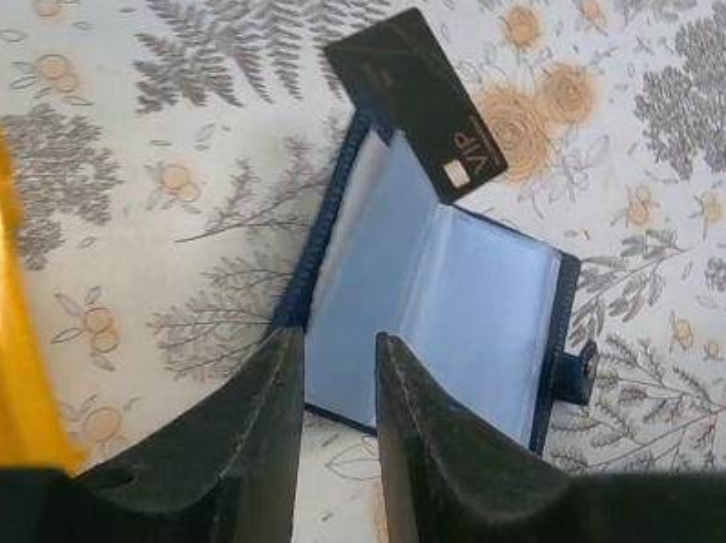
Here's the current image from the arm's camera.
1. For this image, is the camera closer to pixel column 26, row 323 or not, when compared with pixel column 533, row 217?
yes
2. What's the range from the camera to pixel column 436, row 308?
29.4 centimeters
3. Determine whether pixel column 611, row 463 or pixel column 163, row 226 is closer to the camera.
pixel column 163, row 226
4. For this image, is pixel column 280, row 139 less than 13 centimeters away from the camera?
no
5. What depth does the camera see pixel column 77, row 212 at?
25.6 centimeters
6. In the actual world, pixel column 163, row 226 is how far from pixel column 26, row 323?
9.6 centimeters
